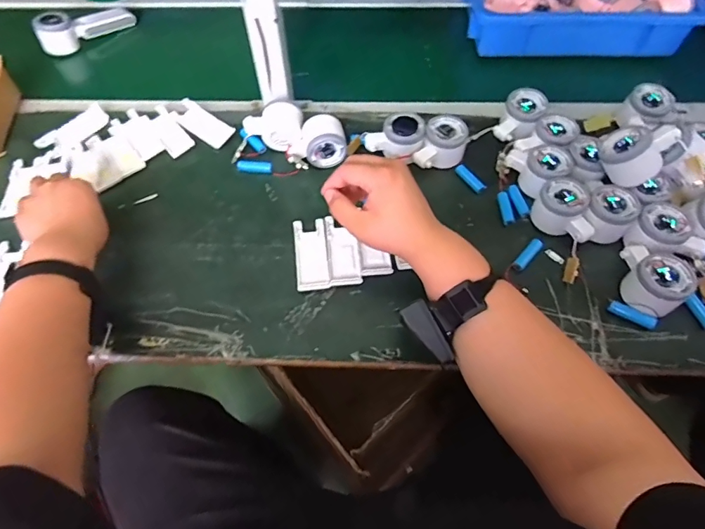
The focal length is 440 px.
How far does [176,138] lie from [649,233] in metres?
0.656

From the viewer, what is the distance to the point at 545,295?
0.532 m

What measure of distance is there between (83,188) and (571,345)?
1.896 feet

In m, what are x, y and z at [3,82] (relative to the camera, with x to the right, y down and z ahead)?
(-0.533, -0.278, 0.668)

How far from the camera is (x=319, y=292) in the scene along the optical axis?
0.527 metres

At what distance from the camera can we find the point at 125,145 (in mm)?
661

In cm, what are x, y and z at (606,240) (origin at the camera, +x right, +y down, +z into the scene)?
(33.1, -3.2, 57.4)

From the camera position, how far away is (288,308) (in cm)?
52.5

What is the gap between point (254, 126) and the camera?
636mm

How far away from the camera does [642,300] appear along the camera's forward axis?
502 mm

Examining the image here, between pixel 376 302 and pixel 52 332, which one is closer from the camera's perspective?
pixel 52 332

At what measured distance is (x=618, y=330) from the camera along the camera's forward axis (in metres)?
0.497

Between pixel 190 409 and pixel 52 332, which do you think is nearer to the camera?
pixel 52 332

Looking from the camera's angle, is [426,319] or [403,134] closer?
[426,319]

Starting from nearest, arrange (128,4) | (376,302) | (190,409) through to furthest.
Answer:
1. (376,302)
2. (190,409)
3. (128,4)

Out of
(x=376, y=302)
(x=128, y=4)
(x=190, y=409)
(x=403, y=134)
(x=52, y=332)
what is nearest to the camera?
(x=52, y=332)

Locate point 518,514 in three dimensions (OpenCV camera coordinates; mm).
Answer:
(172, 259, 459)

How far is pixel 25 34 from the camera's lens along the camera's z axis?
0.793 meters

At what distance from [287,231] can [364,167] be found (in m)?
0.172

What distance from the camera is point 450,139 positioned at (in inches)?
23.91

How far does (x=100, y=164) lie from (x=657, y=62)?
0.938 metres

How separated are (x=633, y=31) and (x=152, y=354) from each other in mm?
849

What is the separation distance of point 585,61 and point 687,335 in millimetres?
536
